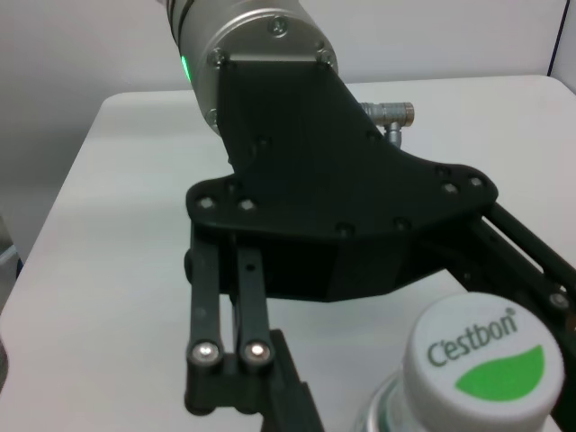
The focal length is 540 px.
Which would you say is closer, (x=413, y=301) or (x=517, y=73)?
(x=413, y=301)

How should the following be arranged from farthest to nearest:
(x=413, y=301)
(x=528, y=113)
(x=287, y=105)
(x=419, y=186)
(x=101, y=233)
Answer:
(x=528, y=113) → (x=101, y=233) → (x=413, y=301) → (x=287, y=105) → (x=419, y=186)

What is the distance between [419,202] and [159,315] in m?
0.284

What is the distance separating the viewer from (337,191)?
0.575 ft

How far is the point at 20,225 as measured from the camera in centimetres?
84.7

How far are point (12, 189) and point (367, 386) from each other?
65.7cm

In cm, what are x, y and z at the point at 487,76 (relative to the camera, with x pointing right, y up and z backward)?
(25.9, 18.9, -73.6)

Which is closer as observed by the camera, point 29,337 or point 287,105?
point 287,105

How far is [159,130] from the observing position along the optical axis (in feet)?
2.070

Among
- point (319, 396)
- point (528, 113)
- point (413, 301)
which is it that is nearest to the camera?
point (319, 396)

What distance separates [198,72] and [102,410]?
0.746 ft

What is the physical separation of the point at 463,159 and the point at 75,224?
0.389 metres

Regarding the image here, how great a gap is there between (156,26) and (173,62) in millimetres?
48

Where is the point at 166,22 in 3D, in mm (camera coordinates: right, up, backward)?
(-155, 237, -666)

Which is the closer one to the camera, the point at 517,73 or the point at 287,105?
the point at 287,105

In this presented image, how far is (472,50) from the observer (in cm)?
71.3

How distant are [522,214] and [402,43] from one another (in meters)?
0.308

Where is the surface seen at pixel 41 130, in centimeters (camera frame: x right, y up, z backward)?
(-34.1, 11.7, -74.4)

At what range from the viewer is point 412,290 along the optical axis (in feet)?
1.392

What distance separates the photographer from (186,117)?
65.6 centimetres

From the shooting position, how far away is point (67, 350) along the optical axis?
386mm

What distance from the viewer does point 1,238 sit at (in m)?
1.307

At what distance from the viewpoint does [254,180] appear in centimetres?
17.4
